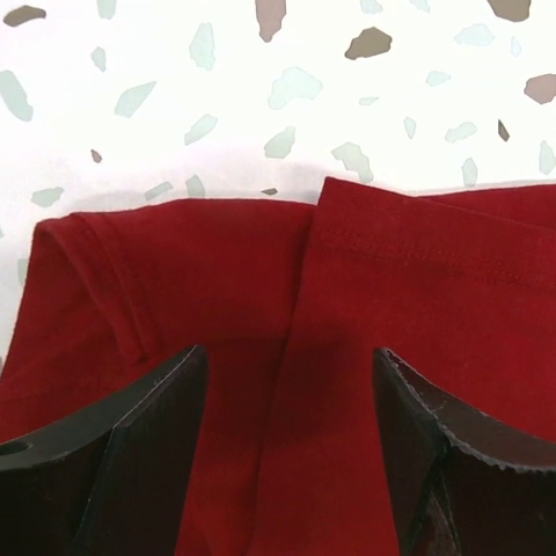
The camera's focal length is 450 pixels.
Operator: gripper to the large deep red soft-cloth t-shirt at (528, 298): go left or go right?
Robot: right
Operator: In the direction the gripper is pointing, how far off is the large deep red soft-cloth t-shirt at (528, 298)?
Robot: 3.4 cm
